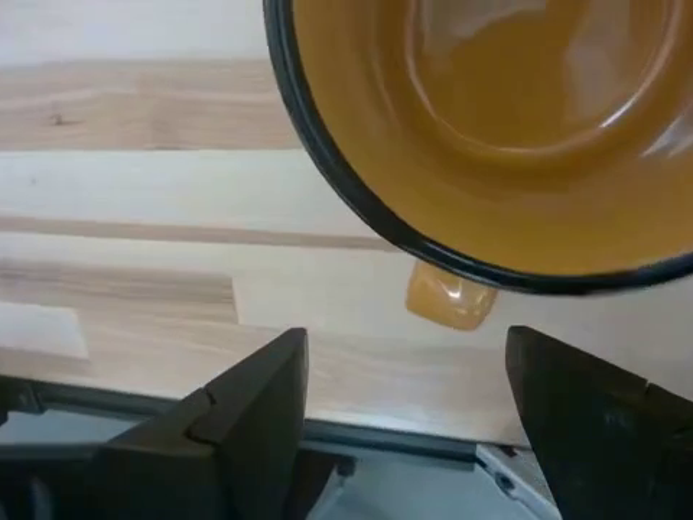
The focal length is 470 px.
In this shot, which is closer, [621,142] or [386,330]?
[621,142]

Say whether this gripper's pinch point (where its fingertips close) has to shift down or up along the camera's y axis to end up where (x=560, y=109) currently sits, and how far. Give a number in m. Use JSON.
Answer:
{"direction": "up", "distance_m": 0.073}

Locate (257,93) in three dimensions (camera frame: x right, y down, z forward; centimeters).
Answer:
(-3.6, -6.8, 19.3)

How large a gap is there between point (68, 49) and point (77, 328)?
148 millimetres

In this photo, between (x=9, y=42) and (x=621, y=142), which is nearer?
(x=621, y=142)

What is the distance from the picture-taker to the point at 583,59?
0.160m

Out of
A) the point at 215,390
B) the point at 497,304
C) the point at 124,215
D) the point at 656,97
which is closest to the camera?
the point at 215,390

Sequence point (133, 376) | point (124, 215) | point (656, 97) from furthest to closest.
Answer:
1. point (133, 376)
2. point (124, 215)
3. point (656, 97)

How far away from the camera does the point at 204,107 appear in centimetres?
20.0

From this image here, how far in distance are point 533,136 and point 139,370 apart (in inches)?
9.31

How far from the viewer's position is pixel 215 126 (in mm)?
202

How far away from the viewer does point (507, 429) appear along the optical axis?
22.6 centimetres

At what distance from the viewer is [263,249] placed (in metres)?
0.220

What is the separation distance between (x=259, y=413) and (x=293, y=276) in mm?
151

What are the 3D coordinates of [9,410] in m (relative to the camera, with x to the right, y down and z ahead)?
(-0.209, 0.094, 0.294)

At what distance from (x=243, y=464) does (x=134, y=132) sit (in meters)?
0.189

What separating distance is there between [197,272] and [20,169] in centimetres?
10.2

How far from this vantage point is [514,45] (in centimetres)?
16.2

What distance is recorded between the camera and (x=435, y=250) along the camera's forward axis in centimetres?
9.9

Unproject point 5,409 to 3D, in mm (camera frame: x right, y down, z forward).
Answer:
(-211, 92, 293)

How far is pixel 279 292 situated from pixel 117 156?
3.84 inches

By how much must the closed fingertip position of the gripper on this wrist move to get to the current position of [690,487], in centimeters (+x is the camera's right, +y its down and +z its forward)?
(2.6, 0.8, -5.6)

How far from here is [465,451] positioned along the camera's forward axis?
23.4 centimetres

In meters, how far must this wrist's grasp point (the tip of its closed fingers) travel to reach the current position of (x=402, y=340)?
0.114

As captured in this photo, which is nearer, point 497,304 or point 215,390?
point 215,390

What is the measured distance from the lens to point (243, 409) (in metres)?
0.067

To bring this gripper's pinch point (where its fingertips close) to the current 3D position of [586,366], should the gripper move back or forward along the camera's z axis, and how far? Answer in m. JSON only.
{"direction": "back", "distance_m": 0.029}
